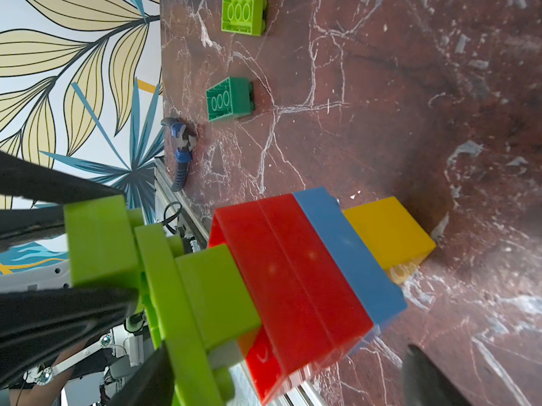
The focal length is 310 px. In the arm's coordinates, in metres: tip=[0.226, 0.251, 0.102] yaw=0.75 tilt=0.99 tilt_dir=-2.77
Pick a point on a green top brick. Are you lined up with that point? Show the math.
Green top brick: at (242, 2)
Spot straight below the gripper: (288, 360)
Gap right in the picture ≈ -0.194 m
Gap up in the picture ≈ 0.170 m
Picture right, in the arm's axes = (cos(yaw), sin(yaw)) = (cos(0.75), sin(0.75)) = (0.732, 0.682)
Picture up, in the arm's axes = (-sin(yaw), cos(yaw)) = (-0.682, 0.732)
Move = gap right × picture right + gap up × picture up = -0.194 × (0.732, 0.682) + 0.170 × (-0.682, 0.732) = (-0.258, -0.008) m
Target = tip + move = (0.226, 0.251) + (-0.258, -0.008) = (-0.032, 0.243) m
Distance to move = √((-0.258)² + (-0.008)²) = 0.258 m
Lined up (within 0.02 m)? 0.258 ≥ 0.02, so no
